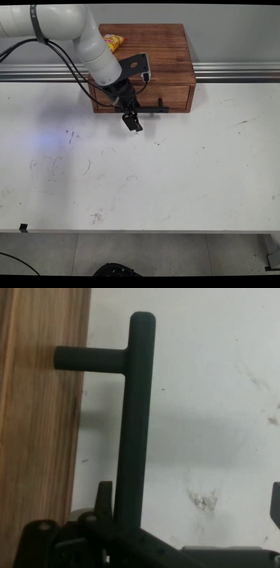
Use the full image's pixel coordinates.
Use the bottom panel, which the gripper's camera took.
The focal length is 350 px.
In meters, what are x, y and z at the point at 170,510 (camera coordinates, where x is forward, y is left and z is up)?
(0.250, -0.022, -0.058)

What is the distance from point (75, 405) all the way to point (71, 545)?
0.475 ft

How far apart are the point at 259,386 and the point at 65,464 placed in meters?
0.147

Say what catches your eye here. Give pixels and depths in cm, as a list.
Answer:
- black handle bar (135, 422): 18.3 cm

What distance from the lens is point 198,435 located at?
0.255 meters

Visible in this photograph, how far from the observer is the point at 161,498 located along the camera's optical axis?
0.825ft

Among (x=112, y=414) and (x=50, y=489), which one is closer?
(x=50, y=489)

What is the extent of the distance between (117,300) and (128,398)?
0.119 metres

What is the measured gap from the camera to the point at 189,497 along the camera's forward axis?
0.250 metres

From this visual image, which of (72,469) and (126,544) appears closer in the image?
(126,544)

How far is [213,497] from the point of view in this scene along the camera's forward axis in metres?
0.249

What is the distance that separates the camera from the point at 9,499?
0.151 m

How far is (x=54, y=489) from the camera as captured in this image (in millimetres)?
212

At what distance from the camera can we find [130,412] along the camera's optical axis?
0.184m

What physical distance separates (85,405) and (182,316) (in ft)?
0.323

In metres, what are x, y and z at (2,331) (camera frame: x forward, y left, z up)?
(0.137, 0.053, 0.037)

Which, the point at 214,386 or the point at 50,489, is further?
the point at 214,386

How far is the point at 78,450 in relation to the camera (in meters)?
0.260
